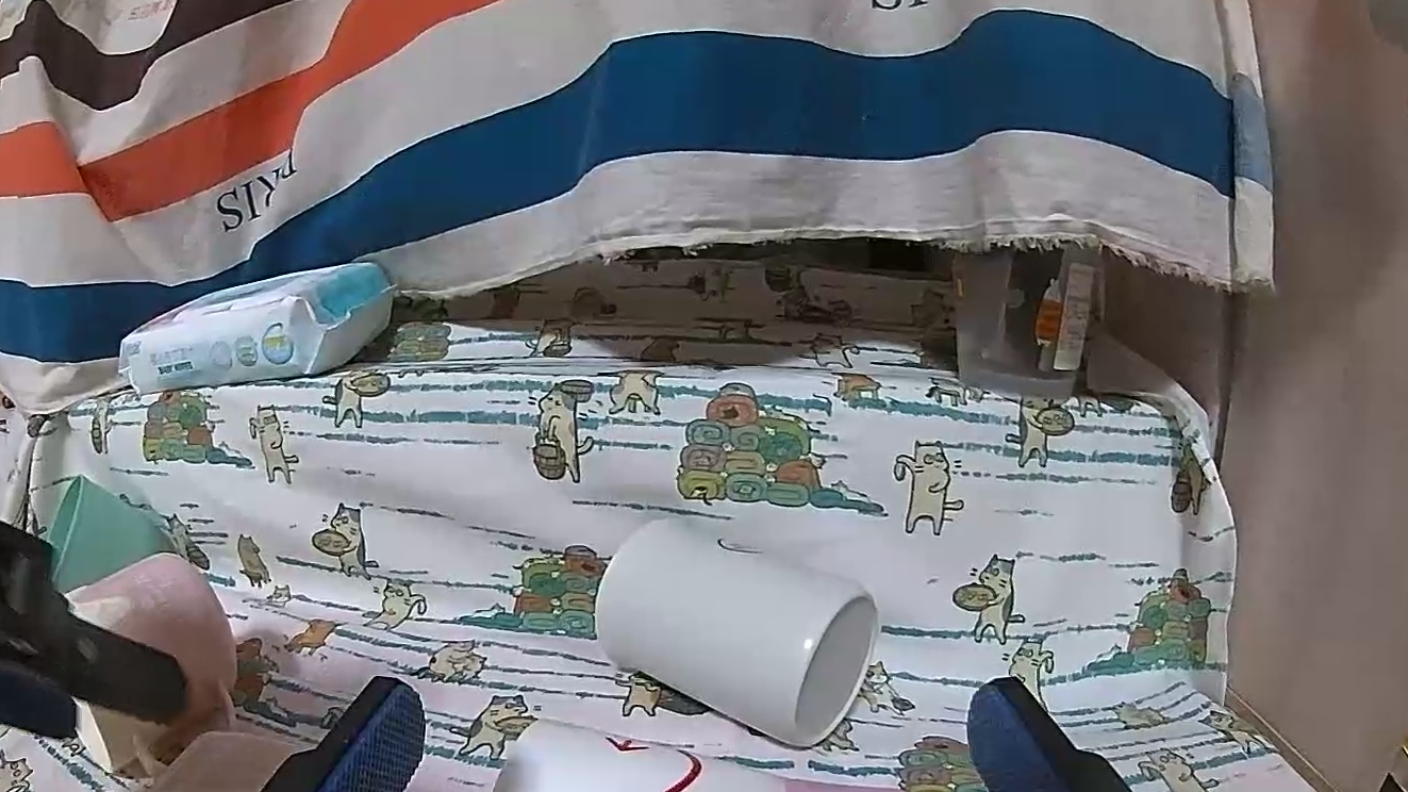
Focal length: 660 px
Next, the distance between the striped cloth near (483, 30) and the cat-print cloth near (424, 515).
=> Around 30.3 cm
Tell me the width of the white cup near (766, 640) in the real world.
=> Around 7.3 cm
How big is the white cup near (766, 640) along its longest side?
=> Around 13.0 cm
